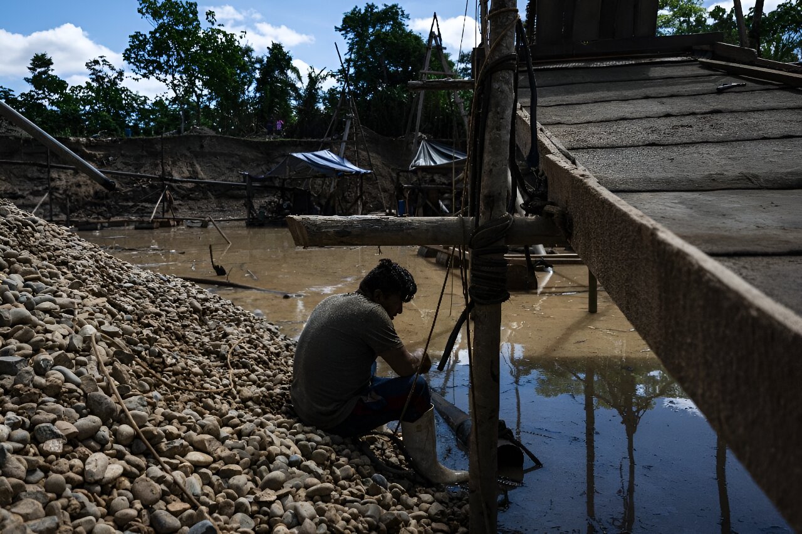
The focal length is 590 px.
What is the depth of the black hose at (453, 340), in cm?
267.8
